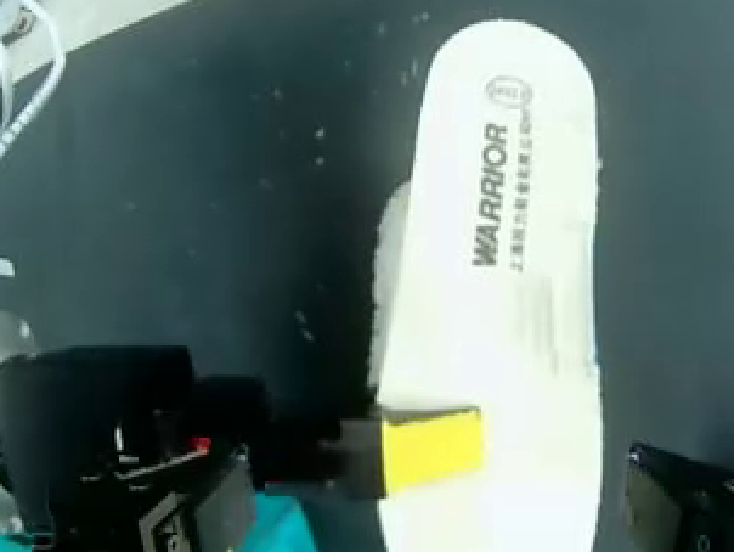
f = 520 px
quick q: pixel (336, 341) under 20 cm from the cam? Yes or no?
no
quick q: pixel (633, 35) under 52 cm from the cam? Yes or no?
yes
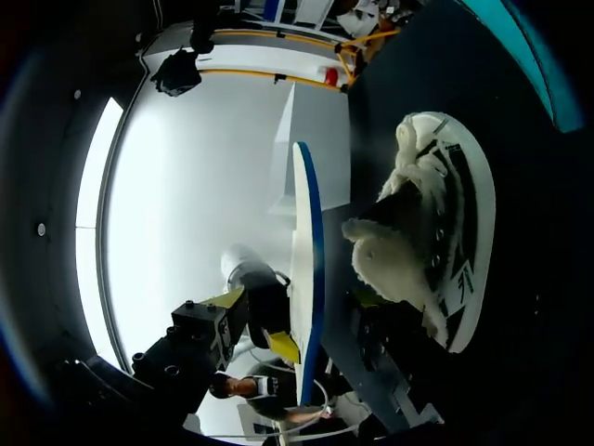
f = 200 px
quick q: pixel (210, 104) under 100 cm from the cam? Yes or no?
no
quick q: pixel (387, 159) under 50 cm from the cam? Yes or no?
yes
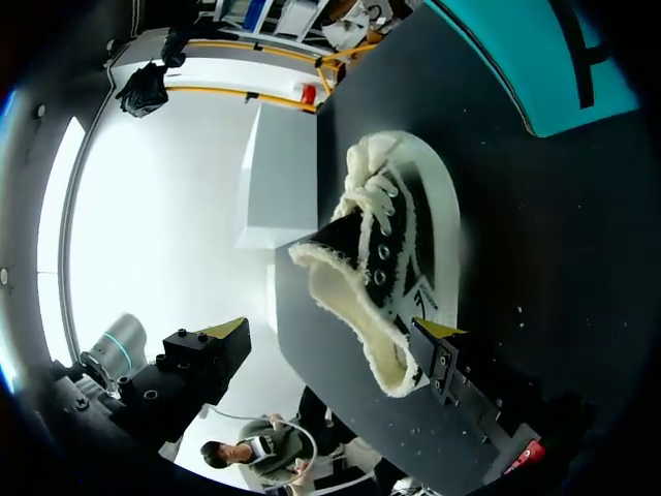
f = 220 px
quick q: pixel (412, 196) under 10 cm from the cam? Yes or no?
no
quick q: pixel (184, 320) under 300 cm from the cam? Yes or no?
yes
